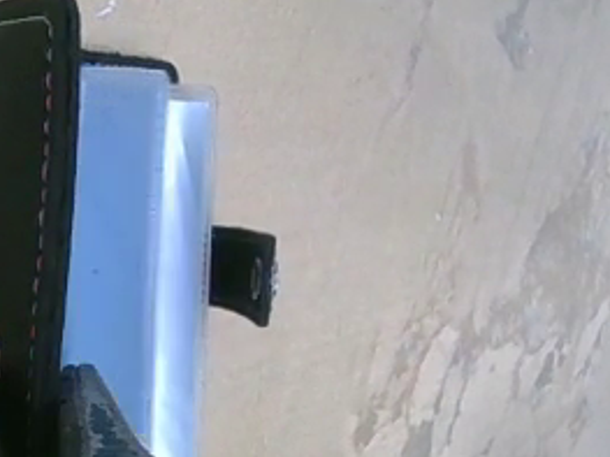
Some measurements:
| camera-to-spot at <321, 360> distance | 13 inches |
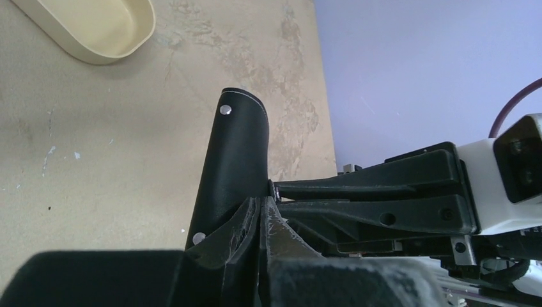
| camera-to-spot at <199, 18> distance | 16 inches |
